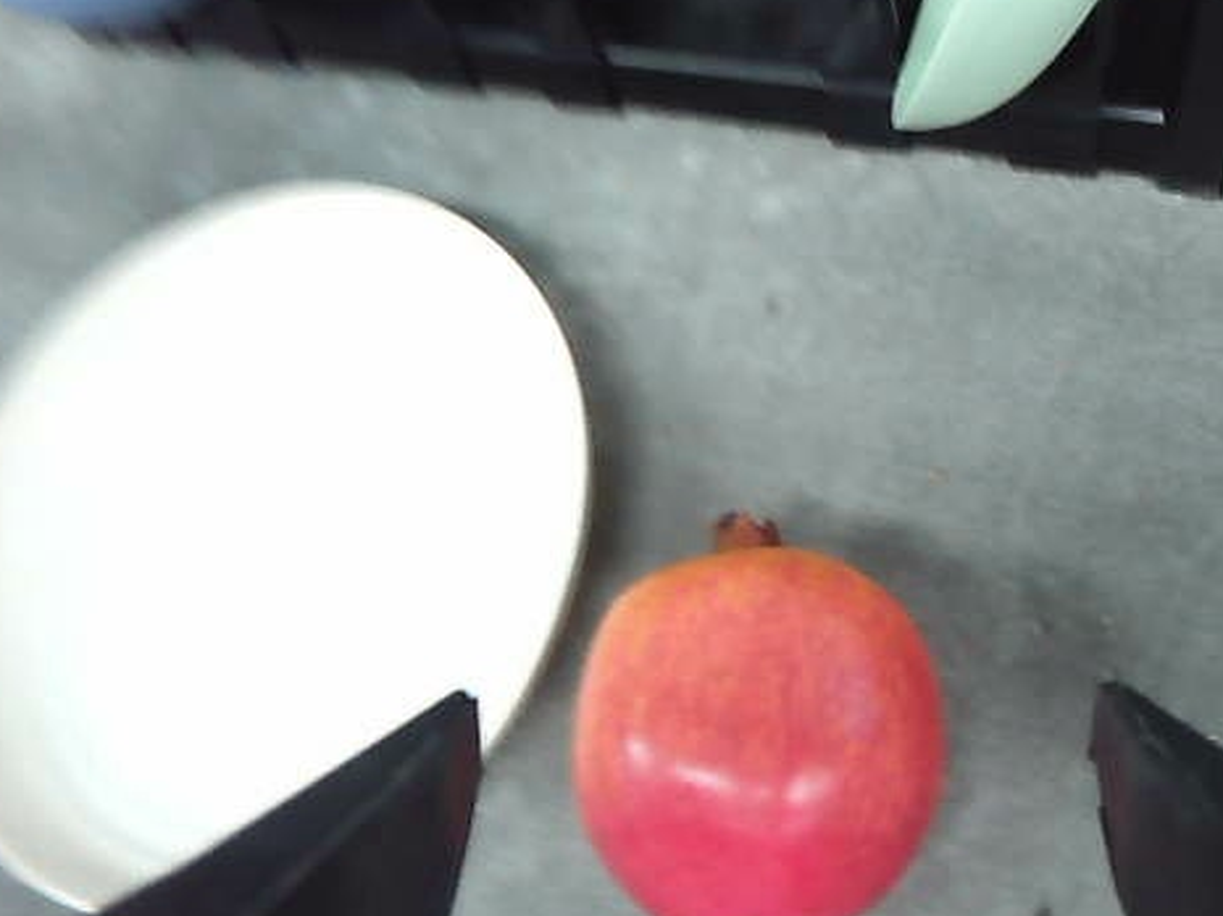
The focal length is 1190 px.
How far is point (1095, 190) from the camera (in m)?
0.313
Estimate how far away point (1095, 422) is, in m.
0.292
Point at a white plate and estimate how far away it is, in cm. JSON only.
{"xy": [266, 496], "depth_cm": 34.8}
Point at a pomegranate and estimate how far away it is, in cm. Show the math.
Position in the image: (756, 733)
Edge pixels: (590, 656), (922, 833)
Apparent span = √((922 - 590)² + (833 - 656)²) = 376 px
Real span ≈ 7.3 cm
Distance = focal length · real span / apparent span = 1190 · 7.3 / 376 = 23.1 cm
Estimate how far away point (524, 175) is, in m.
0.365
